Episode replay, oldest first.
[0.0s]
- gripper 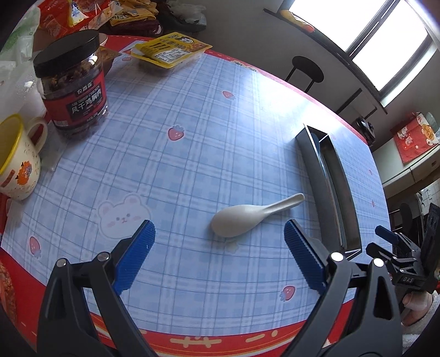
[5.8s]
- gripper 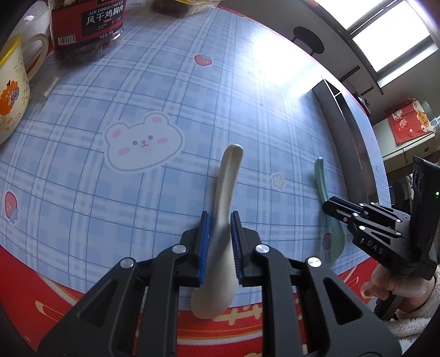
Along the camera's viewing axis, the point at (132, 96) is 13.3 centimetres out.
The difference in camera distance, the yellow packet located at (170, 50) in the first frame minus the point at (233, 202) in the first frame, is 5.5 centimetres.
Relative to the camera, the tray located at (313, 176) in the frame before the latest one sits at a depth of 29.0 centimetres.
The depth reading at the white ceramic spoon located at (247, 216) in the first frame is 20.0 centimetres.
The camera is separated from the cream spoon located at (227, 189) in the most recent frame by 13.5 centimetres.
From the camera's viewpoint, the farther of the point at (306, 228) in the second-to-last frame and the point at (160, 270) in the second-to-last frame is the point at (306, 228) in the second-to-last frame.
